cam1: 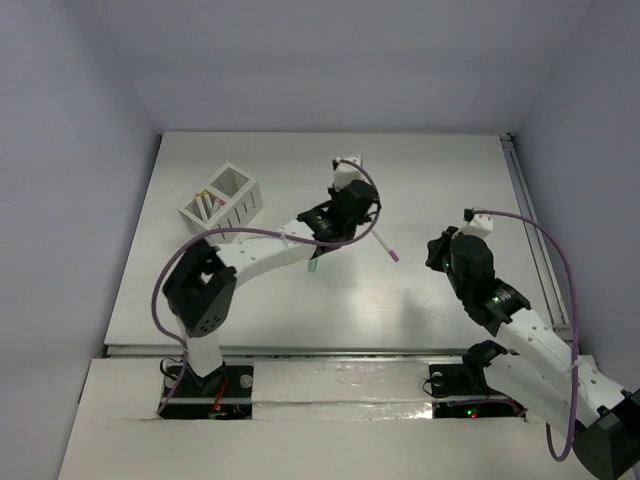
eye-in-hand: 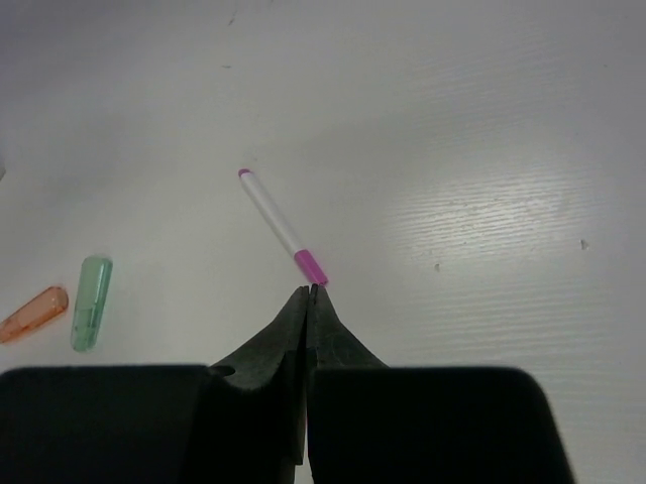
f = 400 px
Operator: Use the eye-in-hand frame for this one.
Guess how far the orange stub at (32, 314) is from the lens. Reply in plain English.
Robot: It's about 36.7 centimetres away.
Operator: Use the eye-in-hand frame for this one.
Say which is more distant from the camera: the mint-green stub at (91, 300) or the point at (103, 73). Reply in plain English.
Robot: The point at (103, 73) is further away.
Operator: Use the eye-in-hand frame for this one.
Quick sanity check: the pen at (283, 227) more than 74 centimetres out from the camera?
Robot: No.
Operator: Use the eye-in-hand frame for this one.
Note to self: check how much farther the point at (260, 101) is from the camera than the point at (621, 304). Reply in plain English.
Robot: Looks like 11.9 centimetres.
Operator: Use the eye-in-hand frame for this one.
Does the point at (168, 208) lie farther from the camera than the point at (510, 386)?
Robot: Yes.
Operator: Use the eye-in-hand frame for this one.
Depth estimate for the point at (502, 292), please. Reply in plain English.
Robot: Maybe 25.8 centimetres.
